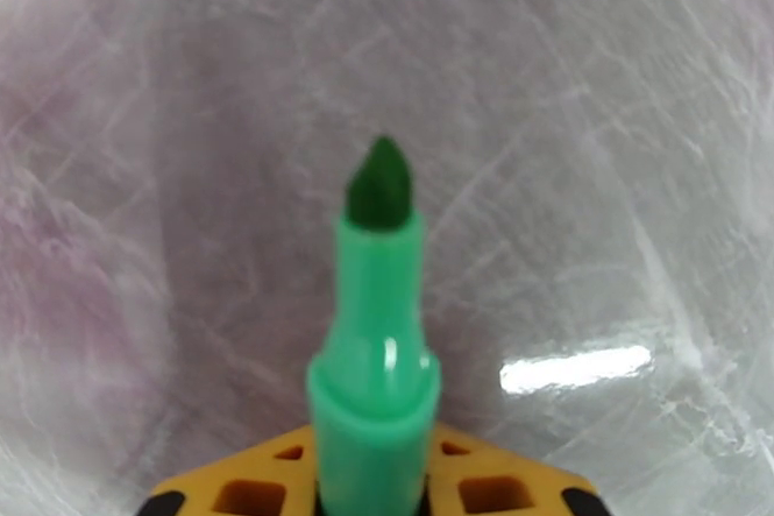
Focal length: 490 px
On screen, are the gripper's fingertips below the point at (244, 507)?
no
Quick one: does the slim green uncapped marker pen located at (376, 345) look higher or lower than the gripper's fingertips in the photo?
higher
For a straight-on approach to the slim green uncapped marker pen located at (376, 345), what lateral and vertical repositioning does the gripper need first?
left 0.002m, up 0.044m
